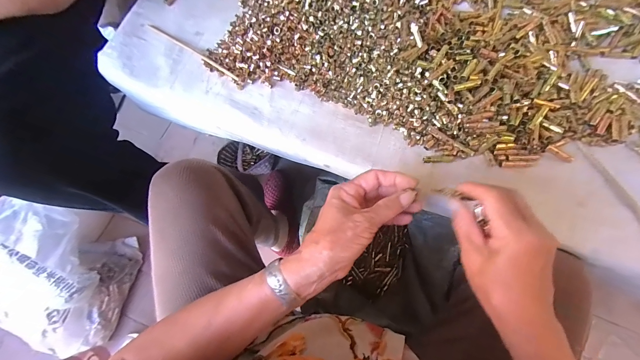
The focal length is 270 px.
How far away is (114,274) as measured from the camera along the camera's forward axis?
72.9cm

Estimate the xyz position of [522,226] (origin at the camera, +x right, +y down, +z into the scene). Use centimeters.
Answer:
(16.9, 3.9, 22.8)

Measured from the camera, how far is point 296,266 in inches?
10.46

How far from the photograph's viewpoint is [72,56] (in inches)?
20.17

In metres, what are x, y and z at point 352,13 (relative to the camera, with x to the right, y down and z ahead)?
(0.048, -0.248, 0.407)

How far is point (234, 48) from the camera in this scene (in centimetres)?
43.3

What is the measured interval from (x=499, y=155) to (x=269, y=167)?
57.2 cm

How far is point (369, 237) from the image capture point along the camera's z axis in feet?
0.89

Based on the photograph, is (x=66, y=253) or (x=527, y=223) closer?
(x=527, y=223)

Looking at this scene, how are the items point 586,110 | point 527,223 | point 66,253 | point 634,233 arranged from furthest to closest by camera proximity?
point 66,253, point 586,110, point 634,233, point 527,223

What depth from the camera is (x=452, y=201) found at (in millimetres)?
287

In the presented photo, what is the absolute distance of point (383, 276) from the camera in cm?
60.2

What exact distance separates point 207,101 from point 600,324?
109.5cm

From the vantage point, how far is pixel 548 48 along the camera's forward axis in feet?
1.35

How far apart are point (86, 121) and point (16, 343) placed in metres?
0.76

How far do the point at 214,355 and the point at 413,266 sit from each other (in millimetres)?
409

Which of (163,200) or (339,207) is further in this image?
(163,200)

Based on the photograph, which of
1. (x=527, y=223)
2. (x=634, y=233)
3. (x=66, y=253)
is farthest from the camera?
(x=66, y=253)

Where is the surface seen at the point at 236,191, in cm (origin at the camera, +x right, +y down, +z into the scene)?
(-12.2, 1.7, 40.2)

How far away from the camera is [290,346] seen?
12.57 inches

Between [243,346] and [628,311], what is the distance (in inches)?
45.18

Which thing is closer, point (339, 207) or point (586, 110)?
point (339, 207)

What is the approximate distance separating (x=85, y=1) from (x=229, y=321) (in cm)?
58.1
